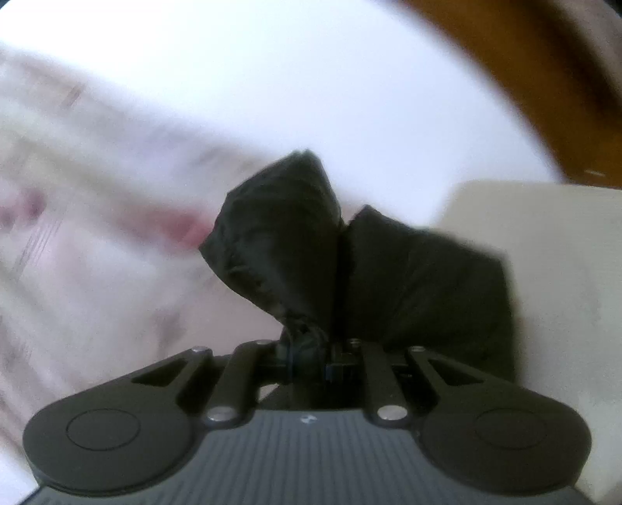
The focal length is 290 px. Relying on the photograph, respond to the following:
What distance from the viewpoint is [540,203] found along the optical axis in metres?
0.257

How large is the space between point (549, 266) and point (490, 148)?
400 mm

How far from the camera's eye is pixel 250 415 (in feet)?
0.184

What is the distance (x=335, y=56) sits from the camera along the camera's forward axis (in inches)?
17.49

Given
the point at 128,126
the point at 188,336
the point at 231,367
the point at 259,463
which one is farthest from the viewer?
the point at 188,336

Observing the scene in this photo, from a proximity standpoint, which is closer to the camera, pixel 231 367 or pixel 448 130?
pixel 231 367

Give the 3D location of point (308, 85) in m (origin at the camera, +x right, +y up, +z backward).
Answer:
(0.012, 0.311, -0.455)

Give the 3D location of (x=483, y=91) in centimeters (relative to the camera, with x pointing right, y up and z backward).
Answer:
(40.0, 36.6, -46.4)

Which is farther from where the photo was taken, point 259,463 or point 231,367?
point 231,367

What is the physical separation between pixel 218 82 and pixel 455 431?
567 mm

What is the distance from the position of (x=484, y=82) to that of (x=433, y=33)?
0.156 m

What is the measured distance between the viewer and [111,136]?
1.378ft

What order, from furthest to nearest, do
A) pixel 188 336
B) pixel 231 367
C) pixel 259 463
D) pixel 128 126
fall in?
pixel 188 336 → pixel 128 126 → pixel 231 367 → pixel 259 463

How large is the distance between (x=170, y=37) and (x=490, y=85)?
69.5 centimetres

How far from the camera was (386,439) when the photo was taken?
47 millimetres

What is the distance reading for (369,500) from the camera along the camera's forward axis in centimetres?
3.2

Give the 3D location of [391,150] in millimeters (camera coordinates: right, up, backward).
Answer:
(164, 198, -487)

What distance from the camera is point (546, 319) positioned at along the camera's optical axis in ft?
0.638

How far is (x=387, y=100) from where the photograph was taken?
0.467m

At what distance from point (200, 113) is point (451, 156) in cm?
48.5

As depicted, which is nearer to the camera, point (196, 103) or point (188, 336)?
point (196, 103)

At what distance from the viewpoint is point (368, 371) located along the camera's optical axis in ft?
0.243

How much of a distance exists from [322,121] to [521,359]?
462 millimetres
